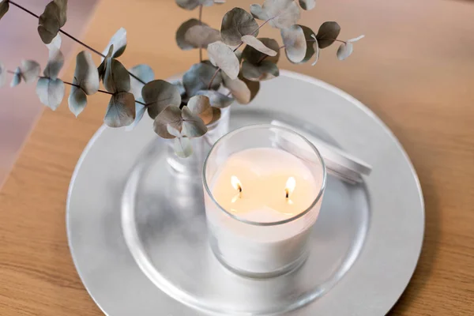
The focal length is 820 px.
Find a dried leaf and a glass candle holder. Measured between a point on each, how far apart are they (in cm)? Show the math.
Dried leaf: at (86, 73), depth ≈ 64.0 cm
Glass candle holder: at (261, 199), depth ≈ 74.5 cm
Difference in the image plane ≈ 17.4 cm
Depth difference = 74.5 − 64.0 = 10.5 cm
Distance = √(difference in the image plane² + depth difference²) = √(17.4² + 10.5²) = 20.3 cm
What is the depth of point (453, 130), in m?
0.863
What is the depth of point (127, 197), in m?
0.811
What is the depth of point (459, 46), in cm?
94.0
